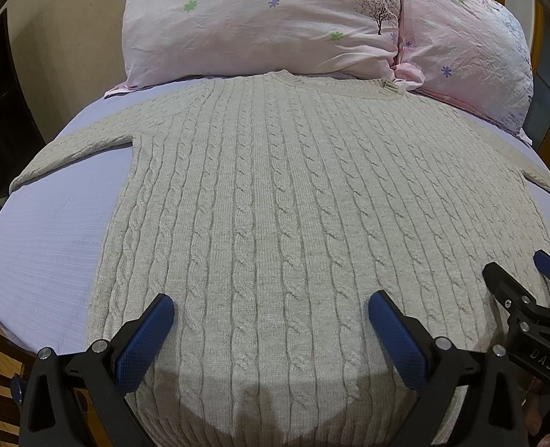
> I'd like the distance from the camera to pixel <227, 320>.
0.103 m
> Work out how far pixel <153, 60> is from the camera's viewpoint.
0.306 m
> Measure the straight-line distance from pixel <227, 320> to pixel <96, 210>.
0.142 m
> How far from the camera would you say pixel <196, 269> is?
0.119 m
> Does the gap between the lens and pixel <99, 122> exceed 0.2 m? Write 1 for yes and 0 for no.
1
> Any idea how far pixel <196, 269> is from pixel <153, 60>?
0.412 m
